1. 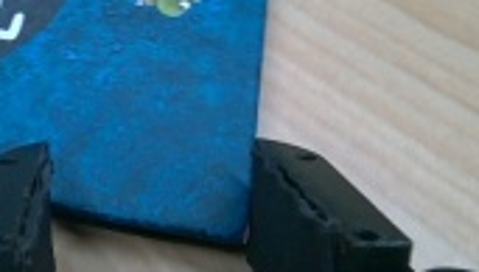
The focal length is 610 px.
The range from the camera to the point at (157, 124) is 4.1 in.
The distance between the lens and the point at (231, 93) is 4.4 in.
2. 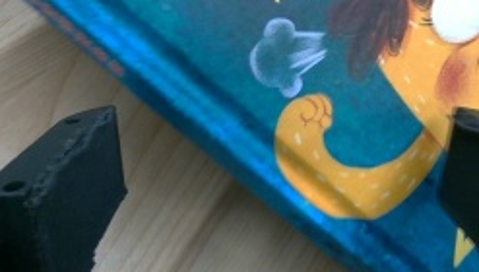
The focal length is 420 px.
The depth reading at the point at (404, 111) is 3.8 in.
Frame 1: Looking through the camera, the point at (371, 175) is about 5.0 in away.
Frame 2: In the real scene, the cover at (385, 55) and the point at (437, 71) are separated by 0.5 in, point to point.
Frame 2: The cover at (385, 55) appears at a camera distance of 3.8 in.
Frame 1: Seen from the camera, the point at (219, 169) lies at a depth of 4.0 in.
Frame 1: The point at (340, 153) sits 5.1 in from the camera.
